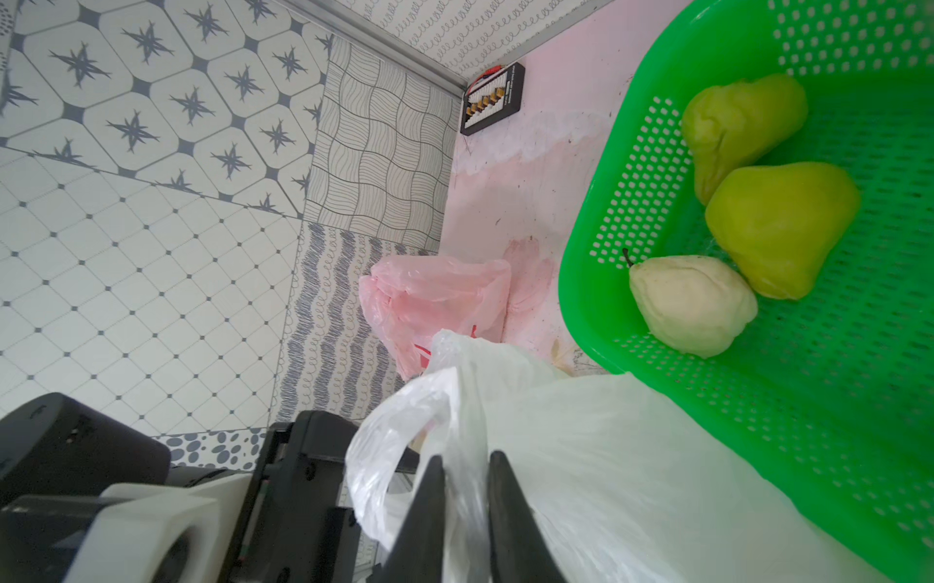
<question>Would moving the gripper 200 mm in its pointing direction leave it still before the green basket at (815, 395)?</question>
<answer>nope</answer>
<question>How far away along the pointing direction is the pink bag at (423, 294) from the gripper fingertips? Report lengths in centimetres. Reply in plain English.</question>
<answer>The pink bag at (423, 294) lies ahead of the gripper tips, along the gripper axis, by 30.5 cm.</answer>
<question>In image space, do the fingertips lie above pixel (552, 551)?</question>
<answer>Yep.</answer>
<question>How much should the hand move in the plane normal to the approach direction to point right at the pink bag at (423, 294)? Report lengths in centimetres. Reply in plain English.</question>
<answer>The sideways and vertical offset from the gripper's axis to the pink bag at (423, 294) is 5.3 cm to the left and 10.8 cm down.</answer>
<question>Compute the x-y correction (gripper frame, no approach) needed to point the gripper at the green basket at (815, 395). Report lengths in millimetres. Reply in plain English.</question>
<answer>The in-plane displacement from the gripper axis to the green basket at (815, 395) amounts to 242 mm to the right and 76 mm down.</answer>
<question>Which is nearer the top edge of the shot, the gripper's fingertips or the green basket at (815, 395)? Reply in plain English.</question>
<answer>The green basket at (815, 395) is nearer the top of the shot than the gripper's fingertips.</answer>
